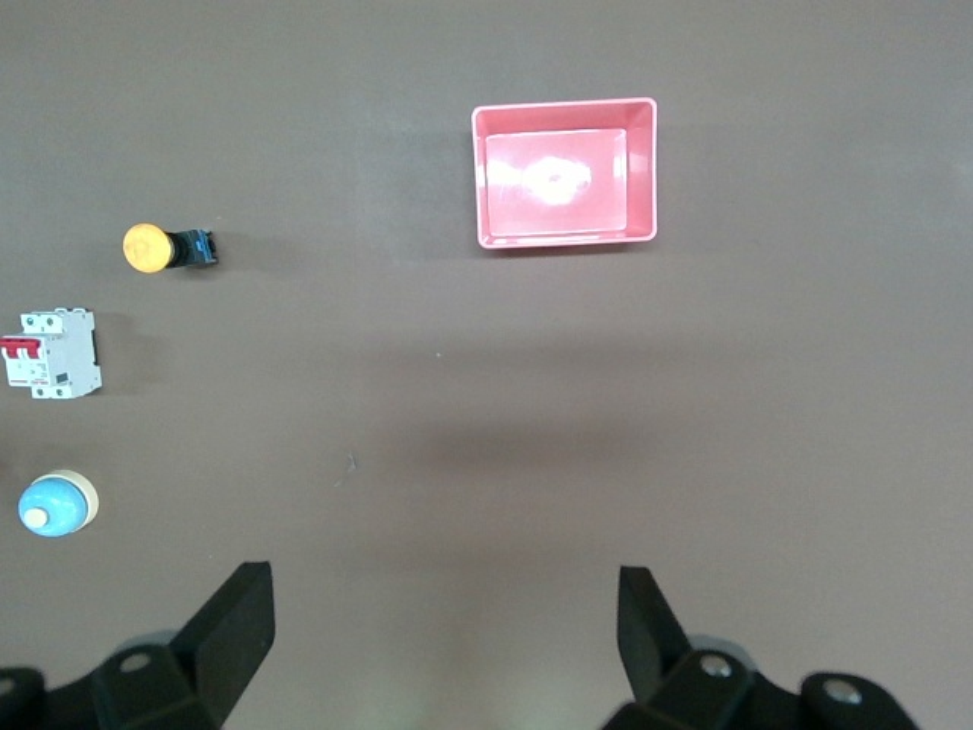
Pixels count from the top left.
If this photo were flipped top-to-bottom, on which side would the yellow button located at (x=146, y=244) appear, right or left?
left
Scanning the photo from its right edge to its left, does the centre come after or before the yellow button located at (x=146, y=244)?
before
